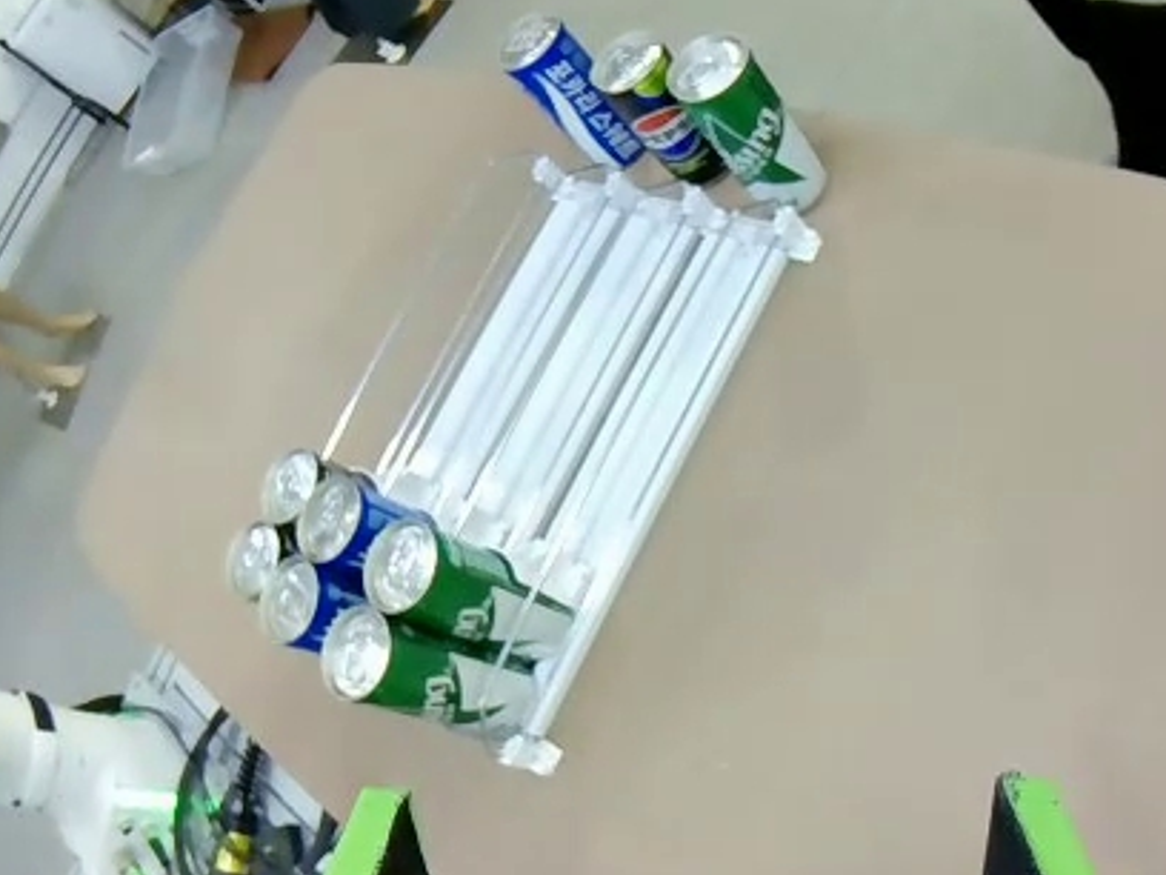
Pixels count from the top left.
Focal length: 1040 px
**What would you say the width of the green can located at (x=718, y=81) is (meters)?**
0.047 meters

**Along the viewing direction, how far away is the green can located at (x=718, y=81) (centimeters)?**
56.7 centimeters

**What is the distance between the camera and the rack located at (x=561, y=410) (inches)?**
27.5 inches

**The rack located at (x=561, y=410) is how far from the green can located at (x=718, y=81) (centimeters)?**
24.8 centimeters

